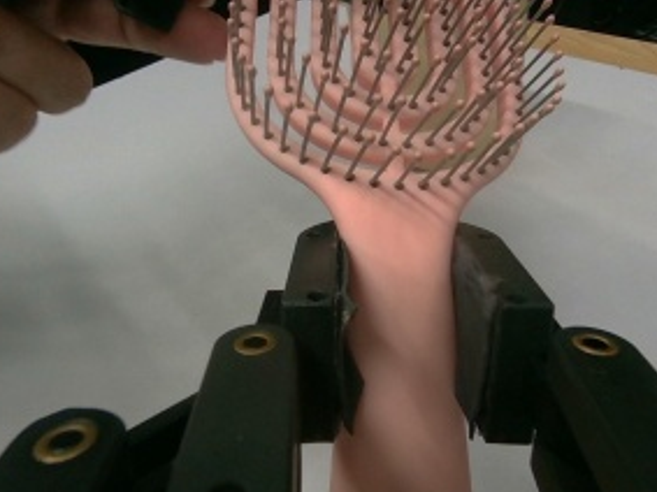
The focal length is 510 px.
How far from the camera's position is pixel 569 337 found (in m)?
0.069

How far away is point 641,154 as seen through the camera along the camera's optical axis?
11.48 inches

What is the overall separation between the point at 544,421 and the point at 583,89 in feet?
1.151

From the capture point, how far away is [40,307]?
0.289 m

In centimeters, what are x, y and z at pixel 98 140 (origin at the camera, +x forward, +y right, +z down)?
(43.0, -19.4, -8.9)

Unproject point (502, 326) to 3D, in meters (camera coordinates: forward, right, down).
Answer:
(0.070, 0.025, 0.011)

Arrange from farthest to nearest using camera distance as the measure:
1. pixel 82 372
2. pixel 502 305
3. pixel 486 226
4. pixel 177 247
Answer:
pixel 177 247, pixel 486 226, pixel 82 372, pixel 502 305

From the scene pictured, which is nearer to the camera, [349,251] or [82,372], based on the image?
[349,251]

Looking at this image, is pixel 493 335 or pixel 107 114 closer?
pixel 493 335

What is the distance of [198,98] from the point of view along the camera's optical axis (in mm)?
458

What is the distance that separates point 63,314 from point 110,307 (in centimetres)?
2.7

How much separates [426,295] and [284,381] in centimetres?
3.2

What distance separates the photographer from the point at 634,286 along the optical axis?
0.225 metres

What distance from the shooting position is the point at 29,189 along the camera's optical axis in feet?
1.286

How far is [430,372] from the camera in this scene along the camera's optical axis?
85mm

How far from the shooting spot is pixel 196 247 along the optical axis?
30.4 centimetres

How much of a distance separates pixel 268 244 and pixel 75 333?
11.1 cm

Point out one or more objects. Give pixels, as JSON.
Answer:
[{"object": "brush", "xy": [388, 75]}]
